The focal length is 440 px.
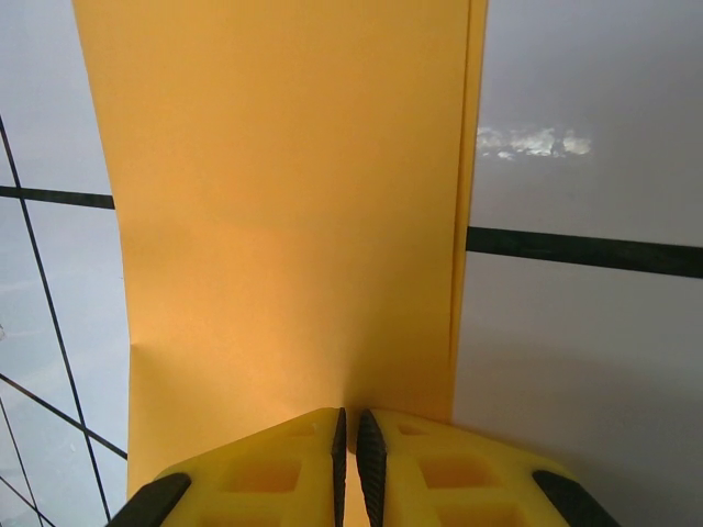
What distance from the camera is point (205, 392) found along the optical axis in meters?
0.121

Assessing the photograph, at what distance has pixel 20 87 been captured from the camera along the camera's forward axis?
130 millimetres

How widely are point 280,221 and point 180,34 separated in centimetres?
4.3

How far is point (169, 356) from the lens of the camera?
0.412 feet

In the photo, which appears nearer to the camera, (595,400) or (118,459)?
(595,400)

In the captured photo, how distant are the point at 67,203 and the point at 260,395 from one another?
0.290 feet

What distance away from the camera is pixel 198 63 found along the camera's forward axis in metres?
0.087

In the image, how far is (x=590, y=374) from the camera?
64mm

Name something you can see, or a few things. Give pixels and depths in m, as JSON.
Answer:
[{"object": "sheet", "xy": [287, 198], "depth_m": 0.085}]

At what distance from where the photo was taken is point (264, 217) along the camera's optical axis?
0.295 ft

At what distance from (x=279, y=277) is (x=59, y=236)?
0.098 m

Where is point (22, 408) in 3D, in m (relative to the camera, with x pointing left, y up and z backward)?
(0.170, -0.073, -0.223)

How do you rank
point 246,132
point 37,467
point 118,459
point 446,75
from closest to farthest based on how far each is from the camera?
point 446,75 → point 246,132 → point 118,459 → point 37,467

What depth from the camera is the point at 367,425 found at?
0.085m

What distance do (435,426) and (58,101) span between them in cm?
13.0

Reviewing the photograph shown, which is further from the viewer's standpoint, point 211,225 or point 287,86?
point 211,225

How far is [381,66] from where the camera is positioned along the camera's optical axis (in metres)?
0.067

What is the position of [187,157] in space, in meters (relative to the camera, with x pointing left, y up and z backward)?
(0.037, 0.025, -0.097)
